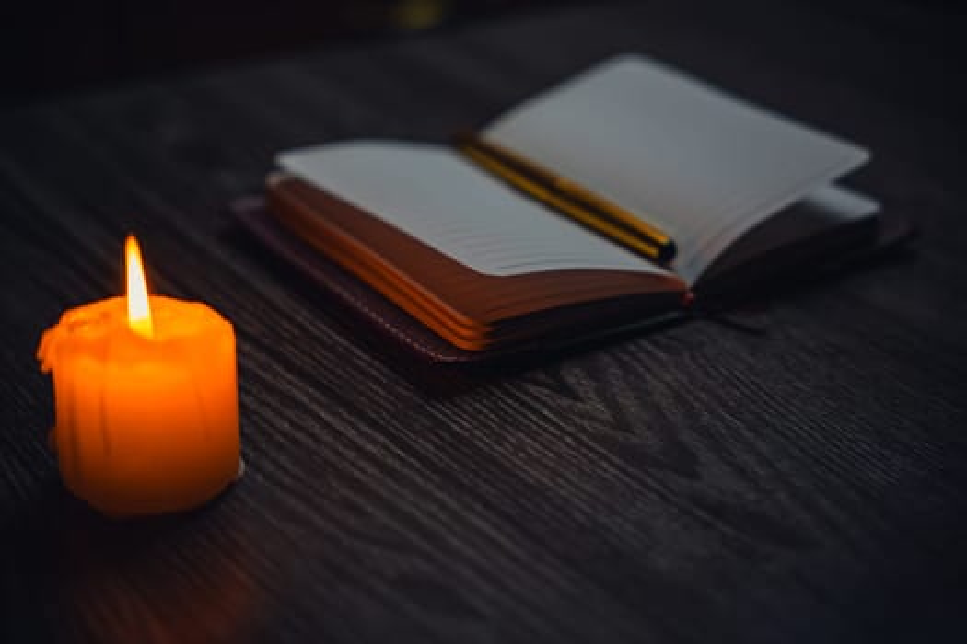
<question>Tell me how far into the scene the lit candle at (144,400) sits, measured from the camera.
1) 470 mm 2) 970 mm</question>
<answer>1</answer>
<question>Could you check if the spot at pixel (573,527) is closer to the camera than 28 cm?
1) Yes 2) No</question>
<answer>2</answer>
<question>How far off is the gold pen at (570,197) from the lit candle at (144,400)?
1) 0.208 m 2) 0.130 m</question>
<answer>1</answer>
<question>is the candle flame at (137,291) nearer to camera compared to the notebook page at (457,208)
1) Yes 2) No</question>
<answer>1</answer>
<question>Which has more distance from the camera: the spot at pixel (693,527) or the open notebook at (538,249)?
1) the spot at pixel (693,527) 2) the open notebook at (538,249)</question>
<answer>2</answer>
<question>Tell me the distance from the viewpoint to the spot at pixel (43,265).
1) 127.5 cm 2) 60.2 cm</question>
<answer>2</answer>
